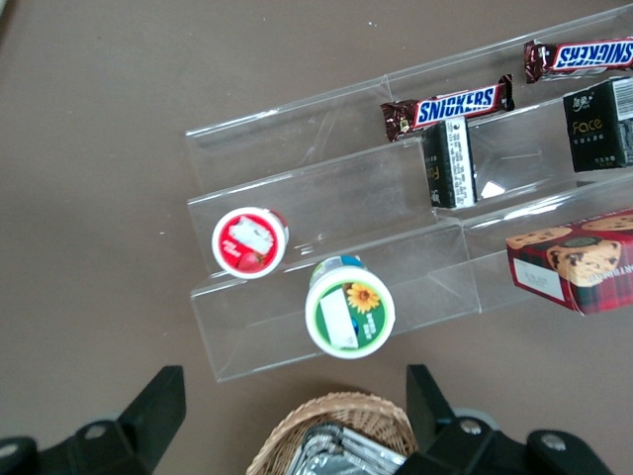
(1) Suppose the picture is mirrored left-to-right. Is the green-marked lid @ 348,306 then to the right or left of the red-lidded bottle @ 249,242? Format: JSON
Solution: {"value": "left"}
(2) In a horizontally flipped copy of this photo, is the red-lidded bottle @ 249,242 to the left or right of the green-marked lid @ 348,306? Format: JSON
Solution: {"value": "right"}
